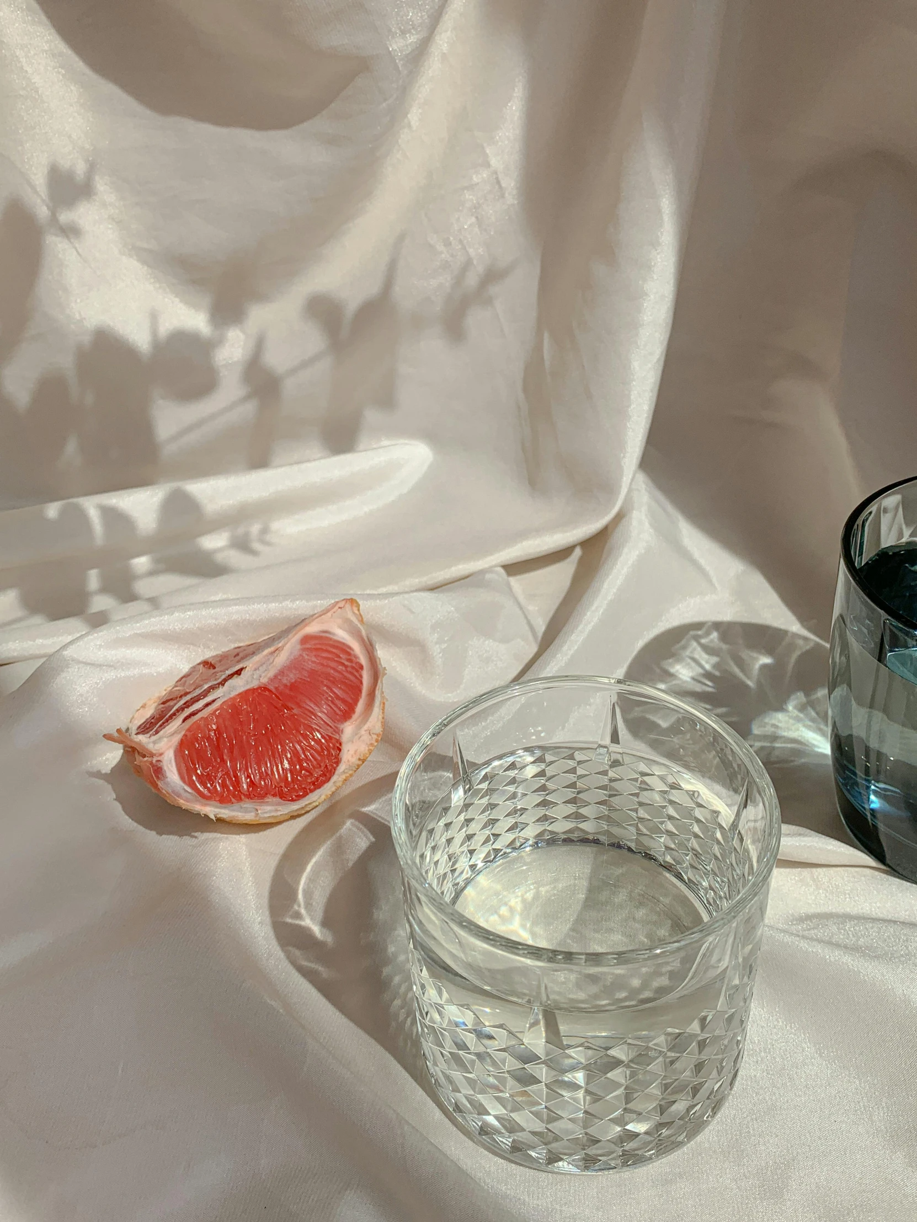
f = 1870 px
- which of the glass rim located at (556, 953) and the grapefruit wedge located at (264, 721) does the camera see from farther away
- the grapefruit wedge
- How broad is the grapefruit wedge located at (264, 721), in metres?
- It's about 0.047 m across.
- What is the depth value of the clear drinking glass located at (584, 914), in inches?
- 17.4 in, roughly.
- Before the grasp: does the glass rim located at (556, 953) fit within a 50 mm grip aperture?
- nope
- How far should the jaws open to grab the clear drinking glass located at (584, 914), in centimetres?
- Probably around 8.2 cm.
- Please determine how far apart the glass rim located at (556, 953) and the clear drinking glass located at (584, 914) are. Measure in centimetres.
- 6.0 cm or so.
